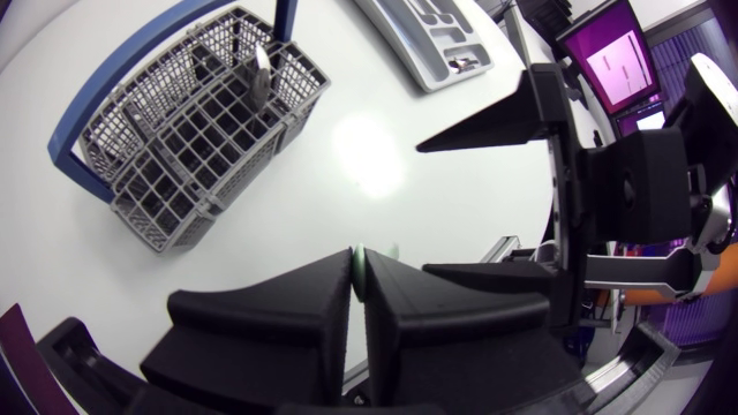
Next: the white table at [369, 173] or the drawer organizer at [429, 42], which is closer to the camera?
The white table
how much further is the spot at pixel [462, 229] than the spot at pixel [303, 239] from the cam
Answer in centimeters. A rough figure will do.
Approx. 10 centimeters
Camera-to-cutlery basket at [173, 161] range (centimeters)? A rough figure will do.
Approx. 17 centimeters
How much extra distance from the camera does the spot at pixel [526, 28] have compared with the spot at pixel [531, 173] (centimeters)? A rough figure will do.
Approx. 29 centimeters
